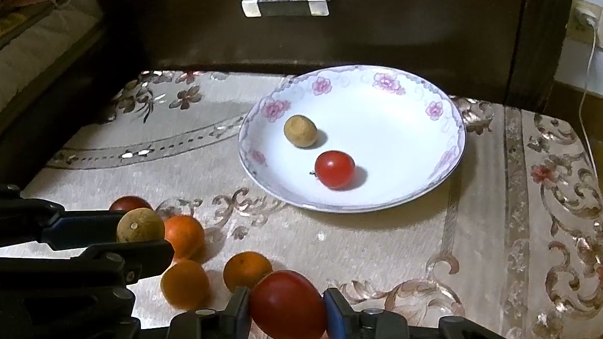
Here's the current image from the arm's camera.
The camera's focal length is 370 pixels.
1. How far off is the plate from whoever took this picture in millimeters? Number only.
297
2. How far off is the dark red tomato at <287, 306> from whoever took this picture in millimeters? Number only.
127
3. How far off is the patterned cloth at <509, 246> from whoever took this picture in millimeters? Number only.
218
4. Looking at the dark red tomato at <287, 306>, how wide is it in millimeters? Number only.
31
